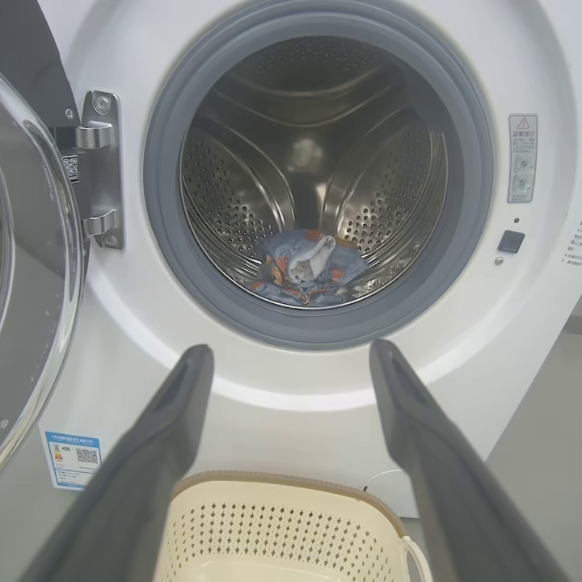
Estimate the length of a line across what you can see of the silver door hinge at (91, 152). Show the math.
Actual size ~ 12.8 cm
Endpoints: (89, 91), (96, 241)
Size in pixels = sqrt((96 - 89)**2 + (241 - 91)**2) = 150 px
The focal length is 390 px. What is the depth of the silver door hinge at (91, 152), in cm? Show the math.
Depth = focal length * actual size / size in pixels = 390 * 12.8 / 150 = 33.3 cm
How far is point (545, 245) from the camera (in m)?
0.395
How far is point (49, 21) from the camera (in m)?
0.284
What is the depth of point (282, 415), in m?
0.477
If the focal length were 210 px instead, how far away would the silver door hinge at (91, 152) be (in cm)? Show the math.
Depth = focal length * actual size / size in pixels = 210 * 12.8 / 150 = 17.9 cm
